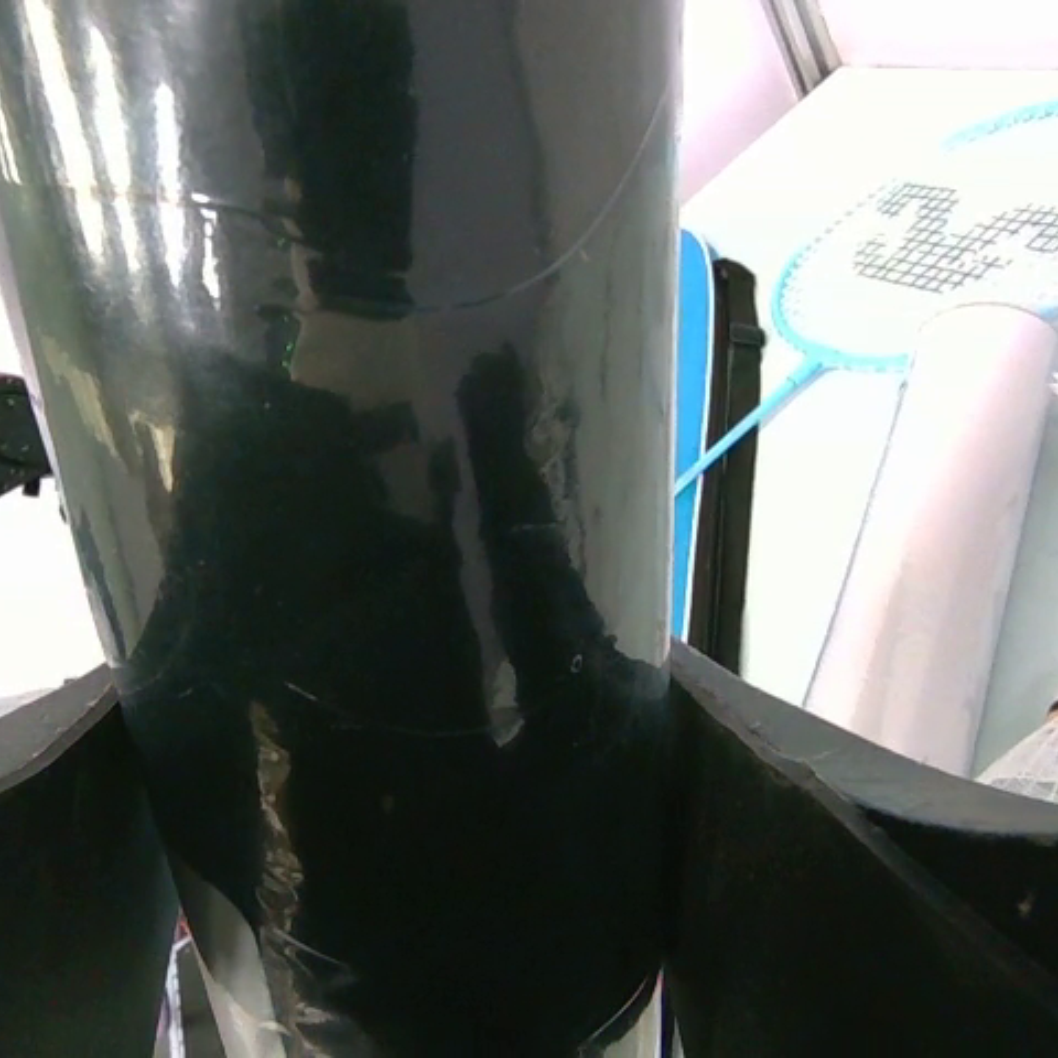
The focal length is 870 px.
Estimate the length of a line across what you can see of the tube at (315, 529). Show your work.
Physical size ~ 5.7 cm
Opposite edges: (73, 529), (668, 529)
Apparent size = 668 - 73 = 595 px
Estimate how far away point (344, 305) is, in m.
0.064
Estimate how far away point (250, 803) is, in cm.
8.3
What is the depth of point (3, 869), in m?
0.074
